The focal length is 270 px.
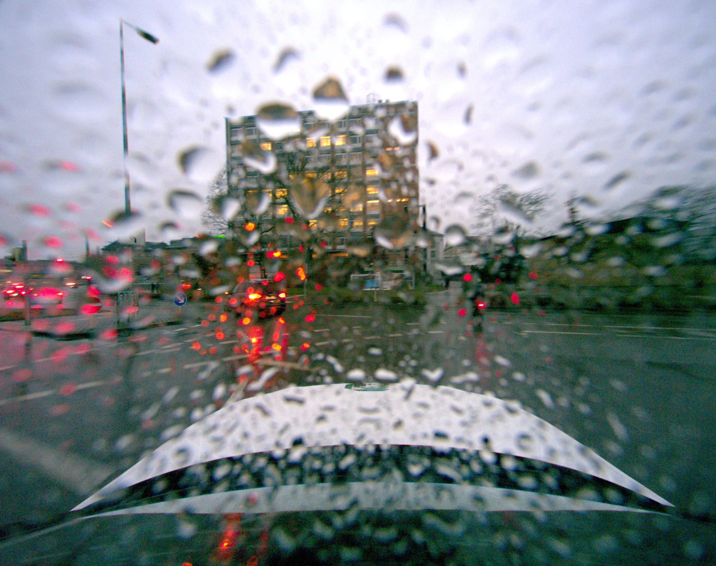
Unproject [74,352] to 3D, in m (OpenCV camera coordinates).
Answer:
(-9.39, 2.29, 8.73)

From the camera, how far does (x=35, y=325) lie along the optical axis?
27.0 ft

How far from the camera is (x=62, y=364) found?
334 inches

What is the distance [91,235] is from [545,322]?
56.6ft

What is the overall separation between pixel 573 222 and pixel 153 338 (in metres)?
22.1

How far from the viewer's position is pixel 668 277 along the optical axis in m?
29.1

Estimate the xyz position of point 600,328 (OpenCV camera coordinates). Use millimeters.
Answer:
(7641, 1500, 8614)

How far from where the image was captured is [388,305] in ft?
60.8

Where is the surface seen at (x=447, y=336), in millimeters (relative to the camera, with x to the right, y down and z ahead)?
(2414, 1548, 7667)

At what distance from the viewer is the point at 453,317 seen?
980 centimetres

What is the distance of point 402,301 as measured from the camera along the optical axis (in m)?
18.8

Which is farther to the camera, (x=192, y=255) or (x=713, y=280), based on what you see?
(x=713, y=280)

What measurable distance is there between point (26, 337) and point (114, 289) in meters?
2.37

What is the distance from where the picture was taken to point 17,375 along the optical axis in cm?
782

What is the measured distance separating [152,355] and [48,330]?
9.23 feet

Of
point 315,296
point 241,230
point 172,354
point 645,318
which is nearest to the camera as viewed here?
point 172,354

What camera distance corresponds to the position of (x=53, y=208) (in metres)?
9.29

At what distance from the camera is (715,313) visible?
13314 mm

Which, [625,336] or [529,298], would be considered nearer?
[625,336]

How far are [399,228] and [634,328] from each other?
49.6 m

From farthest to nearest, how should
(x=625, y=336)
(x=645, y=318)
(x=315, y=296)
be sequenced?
1. (x=315, y=296)
2. (x=645, y=318)
3. (x=625, y=336)

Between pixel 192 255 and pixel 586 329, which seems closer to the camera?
pixel 586 329

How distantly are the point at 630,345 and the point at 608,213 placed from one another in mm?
21386
